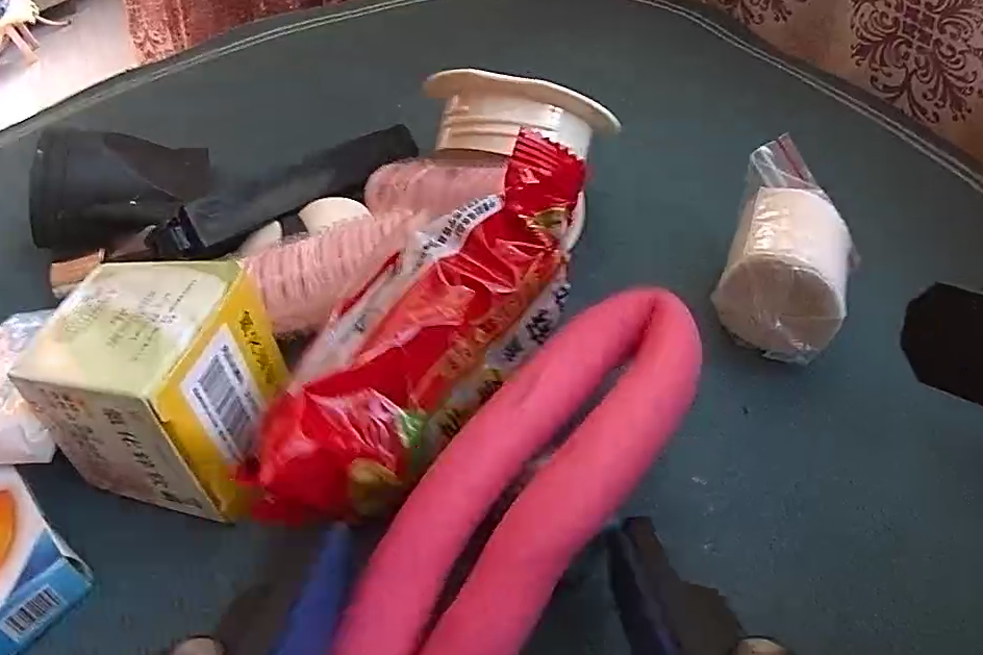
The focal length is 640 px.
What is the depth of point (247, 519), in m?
0.143
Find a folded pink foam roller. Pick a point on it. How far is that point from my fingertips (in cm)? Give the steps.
Where the fingertips would meet: pixel (477, 529), depth: about 13.1 cm
Folded pink foam roller: pixel (522, 518), depth: about 10.3 cm
Forward = object depth - fingertip depth = 10.3 - 13.1 = -2.8 cm
Right of the fingertips: about 0.7 cm
Down from the fingertips: about -0.9 cm
Total distance = sqrt(forward^2 + right^2 + down^2) = sqrt((-2.8)^2 + 0.7^2 + (-0.9)^2) = 3.0 cm
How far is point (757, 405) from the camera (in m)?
0.167
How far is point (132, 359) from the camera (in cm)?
11.8
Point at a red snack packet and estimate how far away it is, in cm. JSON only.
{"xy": [428, 361], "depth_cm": 12.7}
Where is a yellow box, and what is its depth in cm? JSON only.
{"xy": [168, 382], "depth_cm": 11.5}
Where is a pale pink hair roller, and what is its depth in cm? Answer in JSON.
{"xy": [324, 268], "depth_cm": 16.3}
